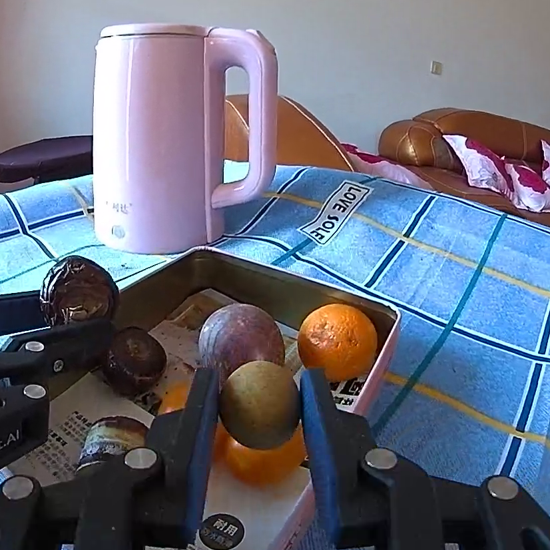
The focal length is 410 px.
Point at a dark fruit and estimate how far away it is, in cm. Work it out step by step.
Pixel: (241, 333)
Edges: (199, 352), (278, 327)
Size in the image = sqrt((278 - 199)^2 + (352 - 327)^2) = 83 px
True size ≈ 4.3 cm
Depth = focal length * true size / size in the image = 410 * 4.3 / 83 = 21.2 cm
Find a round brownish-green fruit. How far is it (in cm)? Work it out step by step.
Pixel: (259, 393)
Edges: (259, 360), (259, 449)
Size in the image = 449 - 360 = 89 px
True size ≈ 2.6 cm
Depth = focal length * true size / size in the image = 410 * 2.6 / 89 = 12.0 cm
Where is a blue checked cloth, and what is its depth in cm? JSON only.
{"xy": [541, 351], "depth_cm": 24.3}
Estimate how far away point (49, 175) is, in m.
1.60
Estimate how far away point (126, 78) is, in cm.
31.9
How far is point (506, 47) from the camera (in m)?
2.27
